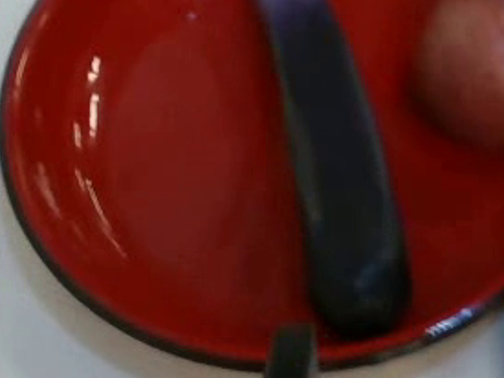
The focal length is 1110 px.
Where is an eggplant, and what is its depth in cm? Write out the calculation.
Pixel: (356, 244)
Edges: (289, 144), (376, 127)
Size in pixels = sqrt((376 - 289)^2 + (144 - 127)^2) = 89 px
True size: about 3.4 cm
Distance from the camera = focal length * true size / size in pixels = 1110 * 3.4 / 89 = 42.4 cm
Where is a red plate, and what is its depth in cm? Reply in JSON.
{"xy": [147, 171], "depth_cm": 46.9}
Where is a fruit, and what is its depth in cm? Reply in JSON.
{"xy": [490, 77], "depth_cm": 42.6}
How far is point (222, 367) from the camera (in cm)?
42.5
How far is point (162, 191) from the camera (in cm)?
46.4
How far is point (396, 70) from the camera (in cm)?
48.9
